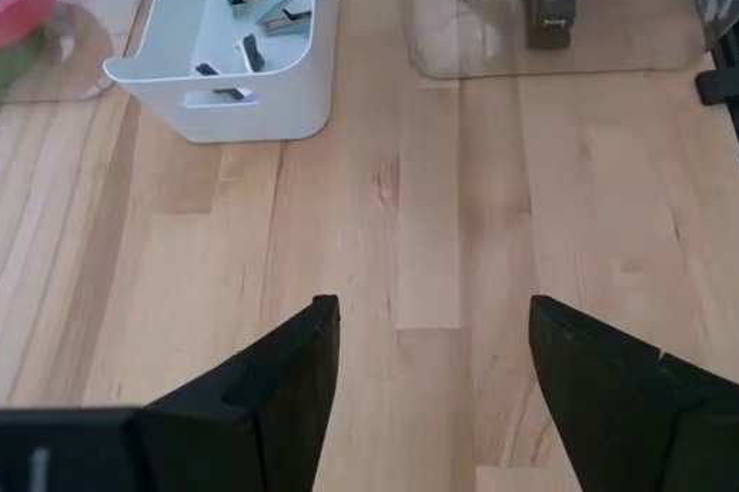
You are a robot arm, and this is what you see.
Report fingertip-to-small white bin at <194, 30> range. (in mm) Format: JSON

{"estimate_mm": 388}

